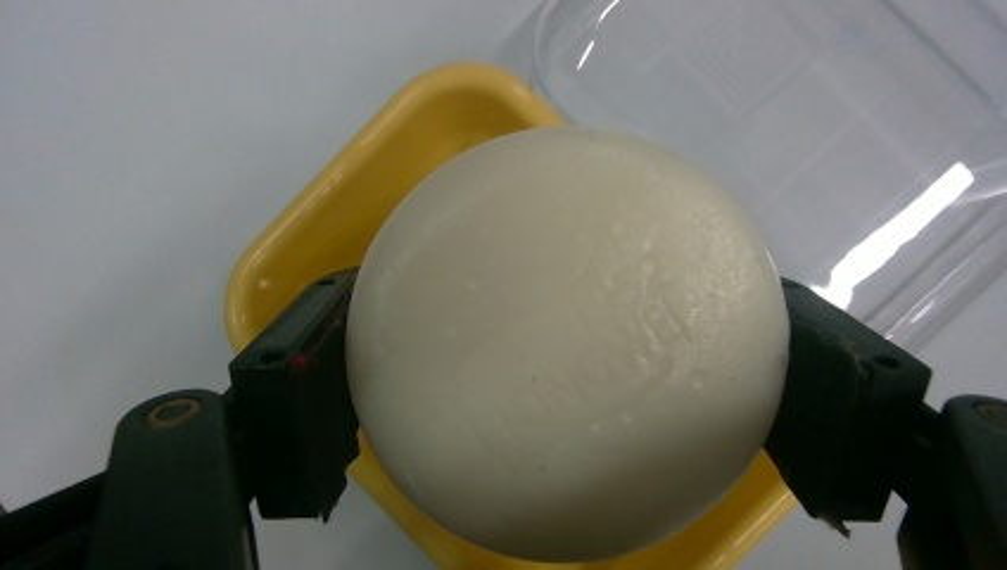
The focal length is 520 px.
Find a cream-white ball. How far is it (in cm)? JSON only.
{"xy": [571, 331], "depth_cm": 6.8}
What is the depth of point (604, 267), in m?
0.068
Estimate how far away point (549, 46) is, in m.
0.152
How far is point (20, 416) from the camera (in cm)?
16.0
